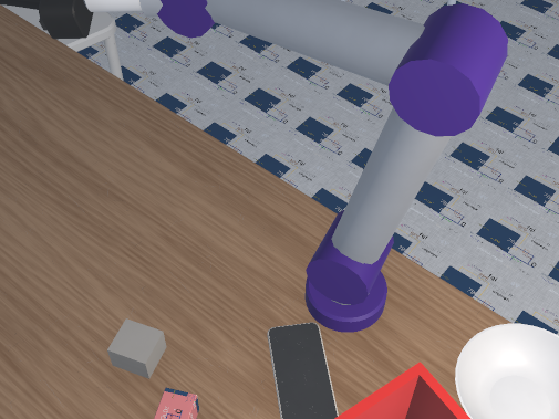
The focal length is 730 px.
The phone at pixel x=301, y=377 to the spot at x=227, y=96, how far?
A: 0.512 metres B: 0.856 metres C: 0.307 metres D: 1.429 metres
D: 1.429 metres
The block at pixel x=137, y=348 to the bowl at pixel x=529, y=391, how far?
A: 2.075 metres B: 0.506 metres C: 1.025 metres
B: 0.506 metres
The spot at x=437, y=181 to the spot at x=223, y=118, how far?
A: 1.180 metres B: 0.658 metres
B: 0.658 metres
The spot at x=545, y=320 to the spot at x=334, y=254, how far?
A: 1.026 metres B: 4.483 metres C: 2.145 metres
A: 1.026 metres
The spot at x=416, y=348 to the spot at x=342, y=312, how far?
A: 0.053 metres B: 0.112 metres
B: 0.112 metres
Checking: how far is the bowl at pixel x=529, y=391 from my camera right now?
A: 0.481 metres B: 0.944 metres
B: 0.944 metres
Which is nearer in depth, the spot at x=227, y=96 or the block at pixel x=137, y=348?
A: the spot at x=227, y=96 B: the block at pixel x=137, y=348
B: the block at pixel x=137, y=348
